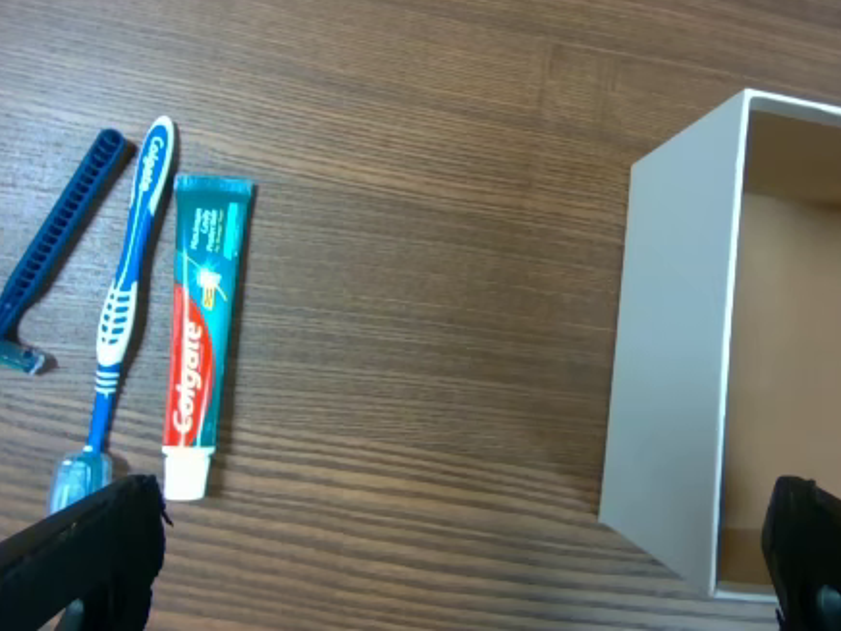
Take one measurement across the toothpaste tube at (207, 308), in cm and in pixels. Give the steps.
Actual size ≈ 14.1 cm
Opposite edges: (199, 496), (213, 178)
Size in pixels = sqrt((213 - 199)^2 + (496 - 178)^2) = 318 px
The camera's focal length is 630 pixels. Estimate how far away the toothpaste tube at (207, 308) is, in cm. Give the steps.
Distance from the camera = focal length * actual size / size in pixels = 630 * 14.1 / 318 = 27.9 cm
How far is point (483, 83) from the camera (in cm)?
32.5
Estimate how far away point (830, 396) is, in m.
0.337
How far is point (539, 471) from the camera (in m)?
0.307
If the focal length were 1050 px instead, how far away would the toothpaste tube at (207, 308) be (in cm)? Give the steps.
Distance from the camera = focal length * actual size / size in pixels = 1050 * 14.1 / 318 = 46.6 cm
